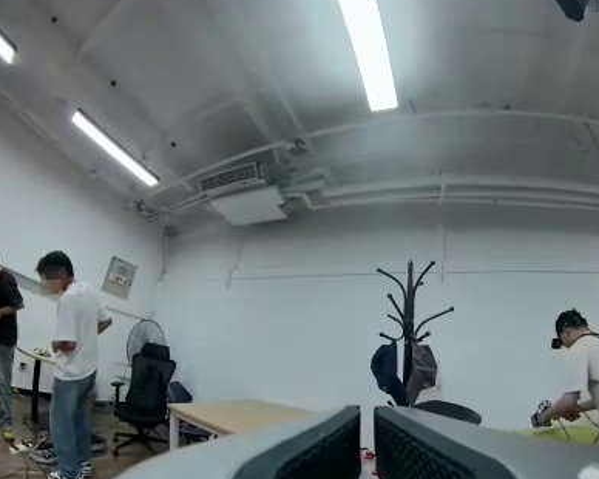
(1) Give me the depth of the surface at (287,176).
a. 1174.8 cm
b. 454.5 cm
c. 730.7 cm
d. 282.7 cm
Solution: d
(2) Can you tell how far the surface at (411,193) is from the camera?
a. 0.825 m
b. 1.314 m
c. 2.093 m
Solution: c
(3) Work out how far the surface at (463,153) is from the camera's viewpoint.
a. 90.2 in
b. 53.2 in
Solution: a
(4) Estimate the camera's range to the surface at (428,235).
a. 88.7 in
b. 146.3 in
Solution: a
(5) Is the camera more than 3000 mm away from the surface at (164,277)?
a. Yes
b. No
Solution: a
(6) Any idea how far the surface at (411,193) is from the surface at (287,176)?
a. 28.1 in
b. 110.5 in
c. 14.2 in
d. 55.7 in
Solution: d
